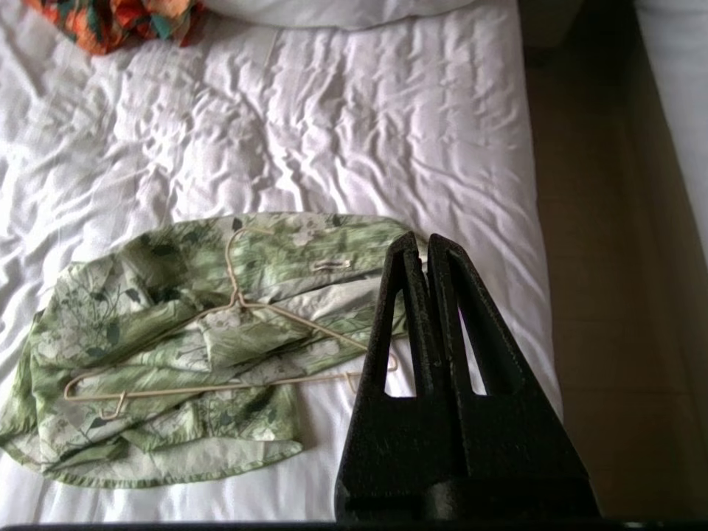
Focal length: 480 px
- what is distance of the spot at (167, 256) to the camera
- The estimated depth of the spot at (167, 256) from the camera is 67 centimeters.
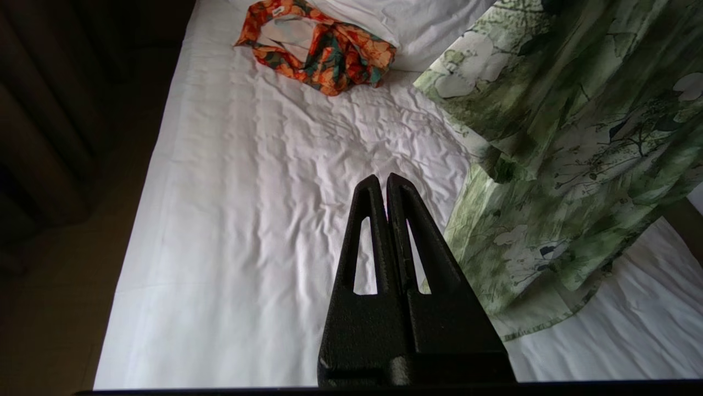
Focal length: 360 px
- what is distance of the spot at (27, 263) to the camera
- The estimated depth of the spot at (27, 263) from the camera is 115 centimeters.
